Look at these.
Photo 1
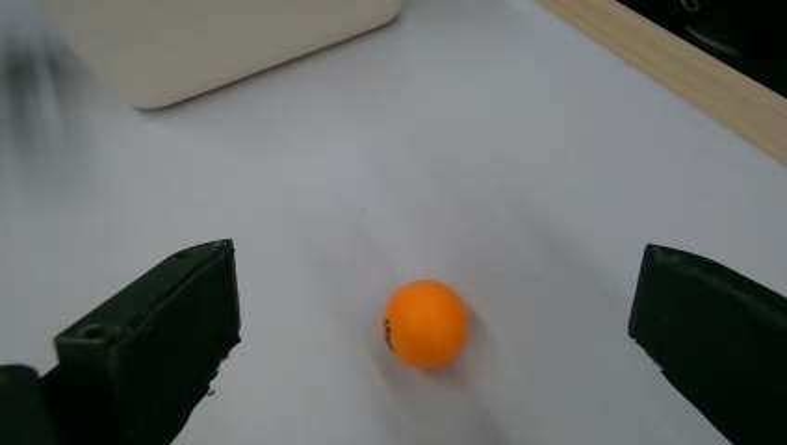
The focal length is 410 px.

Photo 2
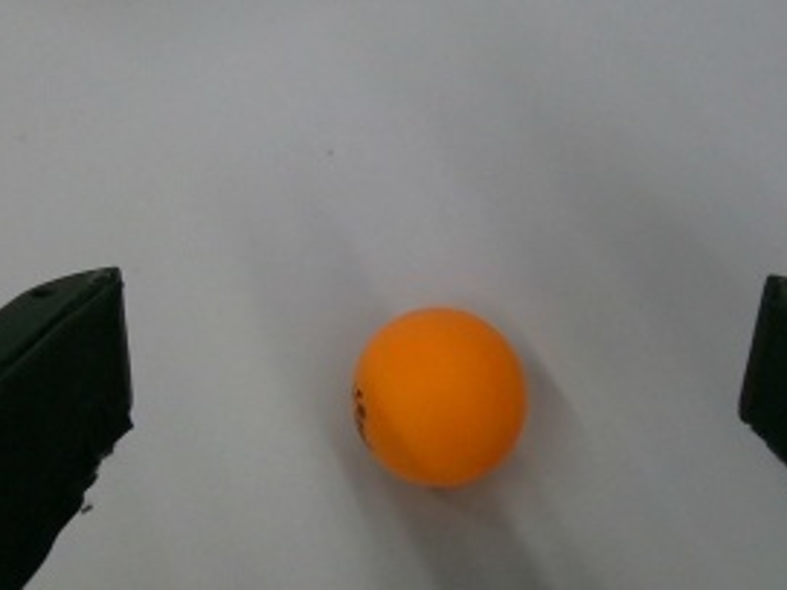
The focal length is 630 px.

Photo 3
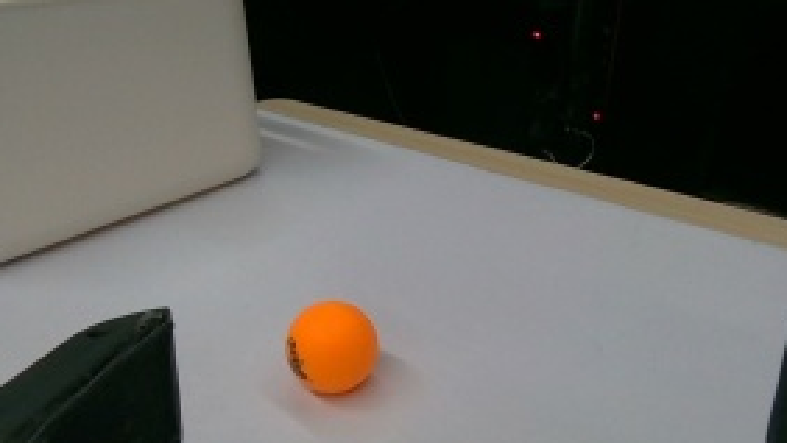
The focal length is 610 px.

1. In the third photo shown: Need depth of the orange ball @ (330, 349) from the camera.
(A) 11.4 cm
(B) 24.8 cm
(B)
